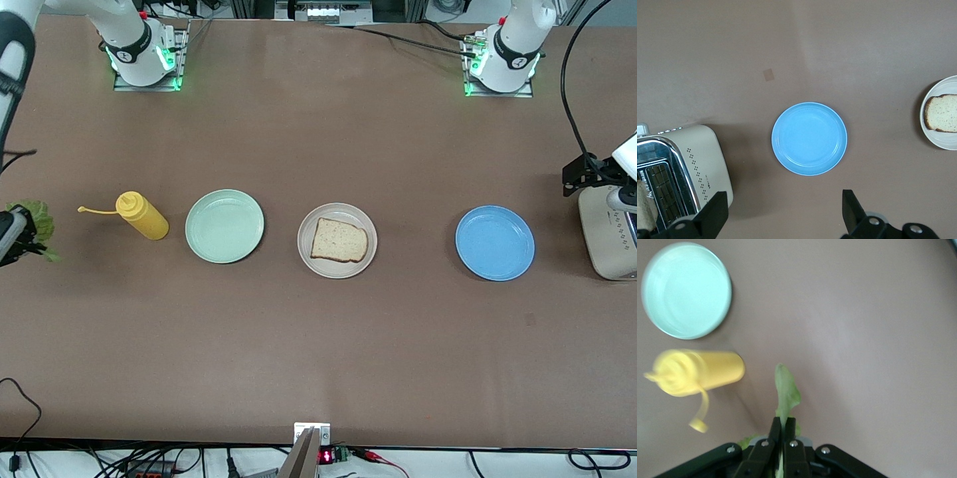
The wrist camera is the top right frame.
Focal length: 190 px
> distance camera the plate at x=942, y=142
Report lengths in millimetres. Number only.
523
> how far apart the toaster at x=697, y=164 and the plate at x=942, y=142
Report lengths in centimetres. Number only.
61.5
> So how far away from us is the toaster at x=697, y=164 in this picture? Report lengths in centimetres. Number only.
39.8
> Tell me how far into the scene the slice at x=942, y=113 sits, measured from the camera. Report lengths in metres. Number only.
0.505
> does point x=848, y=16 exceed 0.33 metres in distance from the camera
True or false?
True
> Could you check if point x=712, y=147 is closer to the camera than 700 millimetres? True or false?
True
